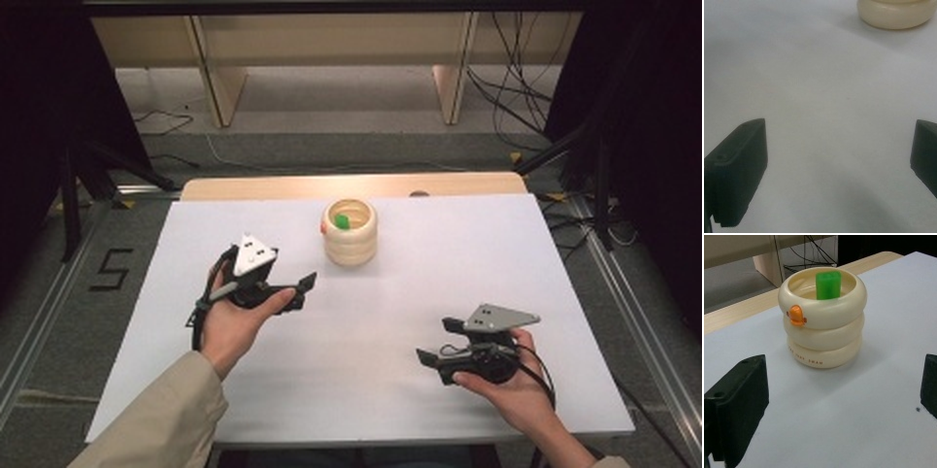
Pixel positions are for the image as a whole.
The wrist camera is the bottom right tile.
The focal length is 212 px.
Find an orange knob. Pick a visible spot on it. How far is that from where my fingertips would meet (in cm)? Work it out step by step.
Where the fingertips would meet: pixel (845, 365), depth ~ 11.4 cm
Orange knob: pixel (795, 315), depth ~ 21.5 cm
Forward = object depth - fingertip depth = 21.5 - 11.4 = 10.1 cm
Right of the fingertips ~ -4.2 cm
Down from the fingertips ~ -4.4 cm
Total distance = sqrt(forward**2 + right**2 + down**2) = sqrt(10.1**2 + (-4.2)**2 + (-4.4)**2) = 11.8 cm
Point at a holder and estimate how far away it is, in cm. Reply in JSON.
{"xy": [823, 324], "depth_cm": 22.2}
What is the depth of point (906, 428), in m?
0.222
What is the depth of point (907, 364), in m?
0.285
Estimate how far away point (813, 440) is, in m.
0.215
